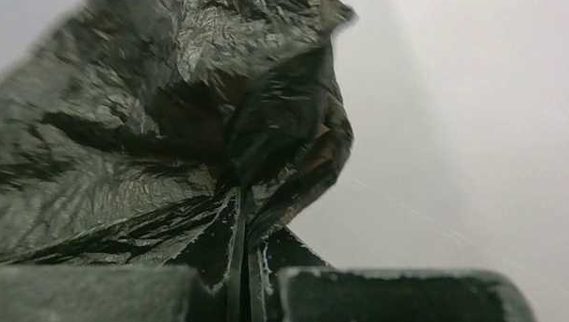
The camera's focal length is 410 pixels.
What's the depth to pixel x=447, y=28? Use cm. Use a full sentence.
Answer: The estimated depth of pixel x=447, y=28 from the camera is 61.8cm.
Depth to pixel x=184, y=286, please. Use cm. Use a full sentence.
Answer: In this image, the depth of pixel x=184, y=286 is roughly 3.5cm.
Quick one: depth of pixel x=552, y=85? Use cm. Use a full sentence.
Answer: The distance between the lens and pixel x=552, y=85 is 54.9cm.
For pixel x=410, y=40 and pixel x=541, y=131, which is farther from the camera? Use a full sentence.
Answer: Between pixel x=410, y=40 and pixel x=541, y=131, the object deeper in the scene is pixel x=410, y=40.
What's the camera's distance to pixel x=476, y=87? Use cm. Use a full sentence.
Answer: From the lens, pixel x=476, y=87 is about 61.0cm away.
